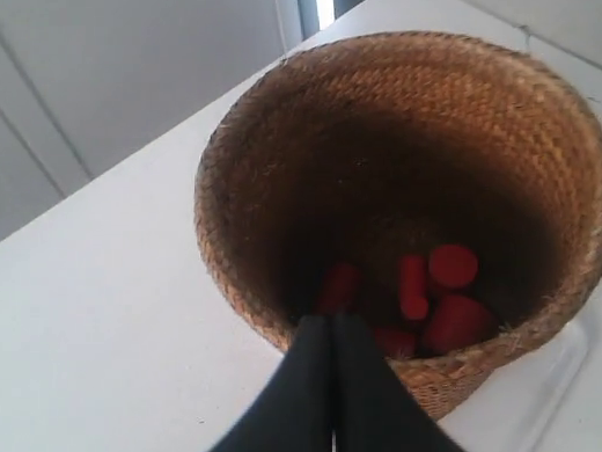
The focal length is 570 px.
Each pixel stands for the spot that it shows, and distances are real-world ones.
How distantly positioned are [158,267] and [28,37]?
21.59 inches

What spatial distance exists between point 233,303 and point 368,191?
0.865 feet

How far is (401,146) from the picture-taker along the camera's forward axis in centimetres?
50.7

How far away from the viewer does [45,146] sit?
1096mm

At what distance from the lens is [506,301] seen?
0.50 m

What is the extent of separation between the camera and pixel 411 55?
1.407 ft

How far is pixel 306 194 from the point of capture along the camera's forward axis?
0.51 metres

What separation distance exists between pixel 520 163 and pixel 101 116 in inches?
36.25

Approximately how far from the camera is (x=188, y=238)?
0.67 m

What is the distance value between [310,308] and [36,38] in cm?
72.6

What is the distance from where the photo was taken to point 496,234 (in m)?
0.50

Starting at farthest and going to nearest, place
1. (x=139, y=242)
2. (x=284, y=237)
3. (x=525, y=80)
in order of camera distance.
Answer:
(x=139, y=242)
(x=284, y=237)
(x=525, y=80)

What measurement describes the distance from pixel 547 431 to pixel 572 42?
51.4cm

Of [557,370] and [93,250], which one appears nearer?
[557,370]

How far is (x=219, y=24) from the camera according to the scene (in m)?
1.21

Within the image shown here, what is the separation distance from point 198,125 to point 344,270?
349mm

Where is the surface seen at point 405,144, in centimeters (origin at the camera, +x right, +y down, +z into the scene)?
(9.4, -7.3, 50.3)

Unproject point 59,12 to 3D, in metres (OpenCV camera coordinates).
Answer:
(-0.402, -0.357, 0.966)

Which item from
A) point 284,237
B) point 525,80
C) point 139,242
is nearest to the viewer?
point 525,80

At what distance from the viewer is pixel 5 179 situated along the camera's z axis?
1074 mm

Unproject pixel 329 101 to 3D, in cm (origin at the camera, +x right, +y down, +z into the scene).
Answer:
(2.3, -10.2, 46.2)

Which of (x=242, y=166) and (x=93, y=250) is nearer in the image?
(x=242, y=166)
